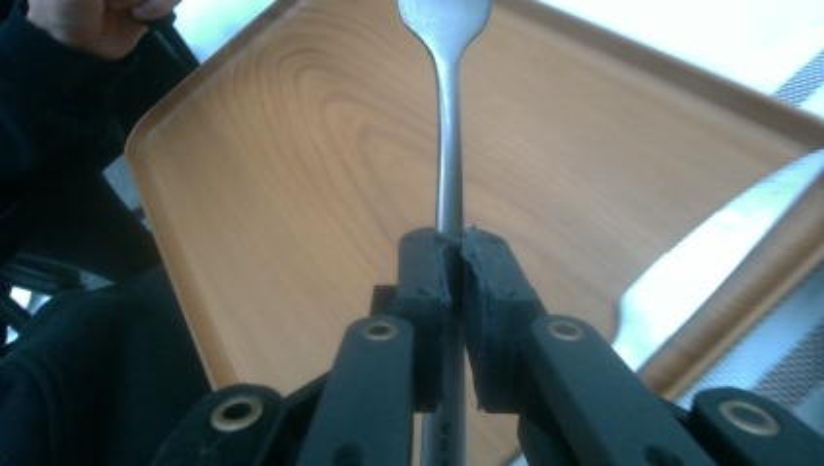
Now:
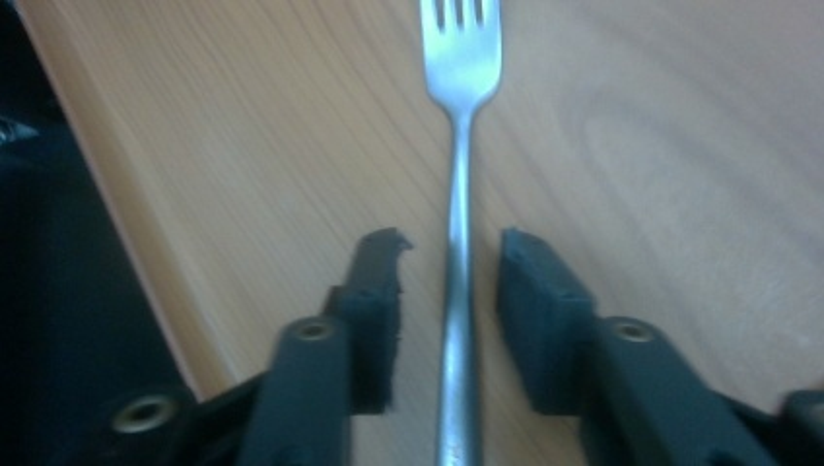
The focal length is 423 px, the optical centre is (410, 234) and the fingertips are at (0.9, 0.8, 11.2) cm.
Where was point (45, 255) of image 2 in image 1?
[128, 354]
